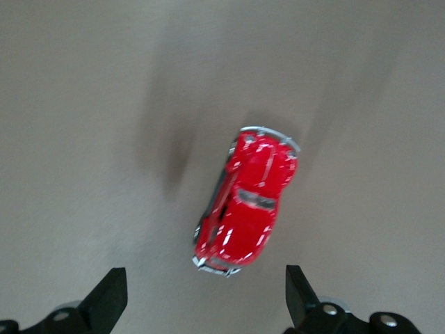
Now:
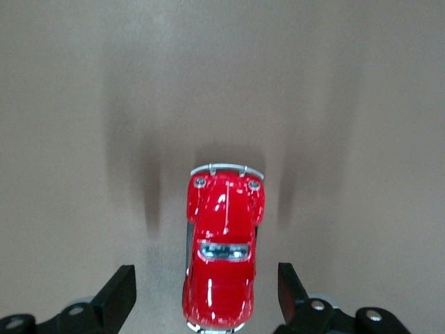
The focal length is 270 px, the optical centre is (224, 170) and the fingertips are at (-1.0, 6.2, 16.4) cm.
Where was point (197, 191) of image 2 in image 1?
[243, 146]
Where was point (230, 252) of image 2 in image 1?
[260, 202]
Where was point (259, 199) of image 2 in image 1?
[292, 166]
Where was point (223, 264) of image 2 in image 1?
[251, 210]
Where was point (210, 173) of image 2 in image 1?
[257, 134]
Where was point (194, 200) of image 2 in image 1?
[238, 152]
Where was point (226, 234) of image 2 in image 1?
[261, 187]
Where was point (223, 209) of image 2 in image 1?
[263, 166]
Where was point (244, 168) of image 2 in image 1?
[286, 138]
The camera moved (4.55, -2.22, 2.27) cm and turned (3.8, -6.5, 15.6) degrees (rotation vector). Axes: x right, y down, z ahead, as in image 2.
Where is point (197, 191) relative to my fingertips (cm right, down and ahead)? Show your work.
In image 1: (243, 146)
Lens distortion: small
Without the rotation = (243, 146) rotated by (-3.8, 6.5, -15.6) degrees = (269, 155)
Parallax in x = 269 - 197 = 72 px
Pixels from centre = 269 - 224 = 45 px
Depth = (focal length * move right - pixels from centre * move ahead) / parallax = (270 * 4.55 - 45 * 2.27) / 72 = (1228.5 - 102.15) / 72 = 1126.35 / 72 = 15.6 cm
Right of the camera = (x - centre x) * depth / focal length = (197 - 224) * 15.6 / 270 = -1.6 cm
Down from the camera = (y - centre y) * depth / focal length = (191 - 170) * 15.6 / 270 = 1.2 cm
From the fingertips = (right, down, depth) - fingertips = (-1.6, 1.2, 15.6) - (-1.0, 6.2, 16.4) = (-0.6, -5.0, -0.8) cm
Between the fingers? no
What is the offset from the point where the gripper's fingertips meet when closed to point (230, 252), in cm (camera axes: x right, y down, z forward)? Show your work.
In image 1: (260, 202)
Lens distortion: small
Without the rotation = (260, 202) rotated by (-3.8, 6.5, -15.6) degrees = (302, 206)
Parallax in x = 302 - 230 = 72 px
Pixels from centre = 302 - 224 = 78 px
Depth = (focal length * move right - pixels from centre * move ahead) / parallax = (270 * 4.55 - 78 * 2.27) / 72 = (1228.5 - 177.06) / 72 = 1051.44 / 72 = 14.6 cm
Right of the camera = (x - centre x) * depth / focal length = (230 - 224) * 14.6 / 270 = 0.3 cm
Down from the camera = (y - centre y) * depth / focal length = (252 - 170) * 14.6 / 270 = 4.4 cm
From the fingertips = (right, down, depth) - fingertips = (0.3, 4.4, 14.6) - (-1.0, 6.2, 16.4) = (1.3, -1.8, -1.8) cm
Between the fingers? no
